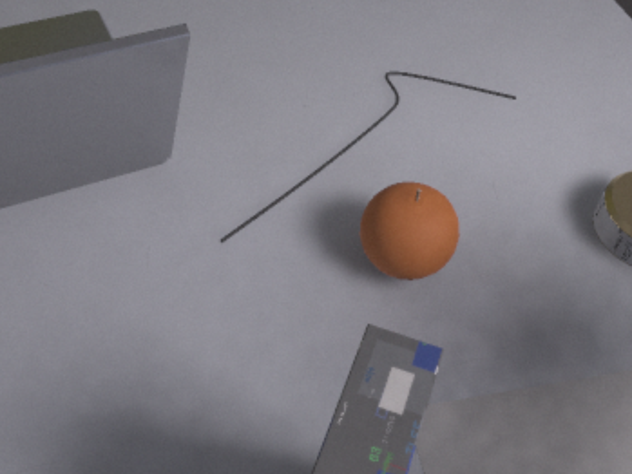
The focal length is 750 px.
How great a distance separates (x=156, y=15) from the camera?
755 mm

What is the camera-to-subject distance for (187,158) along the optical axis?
63.1cm

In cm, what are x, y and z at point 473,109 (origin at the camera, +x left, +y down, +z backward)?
(-14.5, -11.8, -69.2)

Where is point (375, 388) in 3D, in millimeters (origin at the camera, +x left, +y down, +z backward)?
(-25, 64, -317)

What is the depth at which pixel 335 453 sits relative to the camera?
0.978 feet

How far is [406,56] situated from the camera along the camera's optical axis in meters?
0.736

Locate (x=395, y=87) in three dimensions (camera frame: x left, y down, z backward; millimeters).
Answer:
(-75, -140, -705)

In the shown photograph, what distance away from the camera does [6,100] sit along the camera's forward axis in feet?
1.407

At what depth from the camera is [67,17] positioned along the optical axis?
2.376 ft

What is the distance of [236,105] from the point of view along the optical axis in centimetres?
67.6

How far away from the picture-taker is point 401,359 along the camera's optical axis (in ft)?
1.072

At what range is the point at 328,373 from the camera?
51.0cm
